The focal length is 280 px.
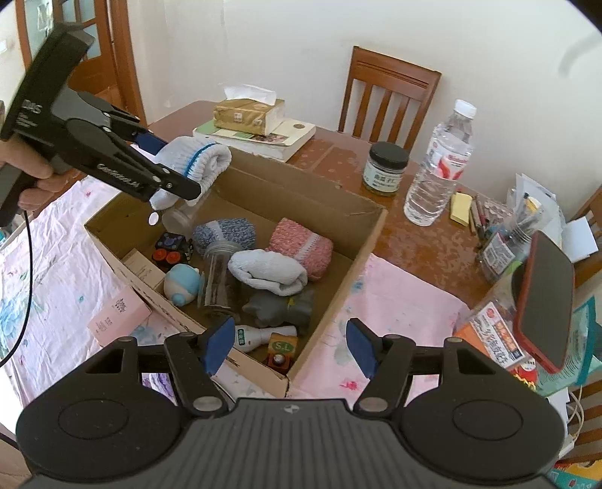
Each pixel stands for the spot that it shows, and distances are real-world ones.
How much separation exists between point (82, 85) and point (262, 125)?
2.319 metres

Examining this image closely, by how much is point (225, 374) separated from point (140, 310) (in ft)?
0.415

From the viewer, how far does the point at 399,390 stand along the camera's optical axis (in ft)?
0.199

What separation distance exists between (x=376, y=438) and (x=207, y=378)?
0.045m

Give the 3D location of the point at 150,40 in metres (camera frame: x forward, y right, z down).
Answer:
(1.323, -0.986, -1.516)

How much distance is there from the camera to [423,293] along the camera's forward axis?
355mm

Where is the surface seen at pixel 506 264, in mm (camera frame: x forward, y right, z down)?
(332, 324, 10)

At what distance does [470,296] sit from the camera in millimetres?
360

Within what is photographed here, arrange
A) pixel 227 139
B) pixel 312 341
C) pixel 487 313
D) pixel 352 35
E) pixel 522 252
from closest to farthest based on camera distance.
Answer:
pixel 312 341, pixel 487 313, pixel 522 252, pixel 227 139, pixel 352 35

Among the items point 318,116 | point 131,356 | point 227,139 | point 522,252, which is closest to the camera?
point 131,356

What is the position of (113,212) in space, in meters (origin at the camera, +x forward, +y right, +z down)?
(0.297, -0.222, -0.056)

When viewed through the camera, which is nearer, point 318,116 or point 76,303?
point 76,303

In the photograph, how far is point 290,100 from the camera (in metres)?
1.292

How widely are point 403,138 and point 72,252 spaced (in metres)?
1.242

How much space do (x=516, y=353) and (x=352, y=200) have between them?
10.09 inches

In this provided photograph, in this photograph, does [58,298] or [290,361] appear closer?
[290,361]

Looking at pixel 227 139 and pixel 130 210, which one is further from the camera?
pixel 227 139

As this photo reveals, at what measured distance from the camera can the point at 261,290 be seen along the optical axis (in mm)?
299

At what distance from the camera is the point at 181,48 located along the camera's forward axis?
1.298 meters

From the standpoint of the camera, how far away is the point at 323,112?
4.111ft

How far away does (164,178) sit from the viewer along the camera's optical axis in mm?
189

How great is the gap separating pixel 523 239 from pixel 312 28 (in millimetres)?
1223

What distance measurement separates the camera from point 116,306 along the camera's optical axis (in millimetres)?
288
